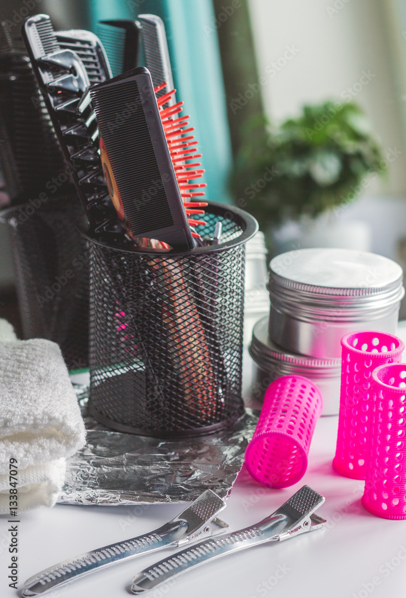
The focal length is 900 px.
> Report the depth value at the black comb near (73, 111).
43.5 centimetres.
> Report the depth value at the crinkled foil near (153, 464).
43.8 centimetres.
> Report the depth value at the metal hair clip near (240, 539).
38.9 centimetres.
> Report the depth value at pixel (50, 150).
51.6 centimetres.
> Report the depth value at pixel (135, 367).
46.7 centimetres.
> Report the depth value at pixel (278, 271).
49.0 centimetres.
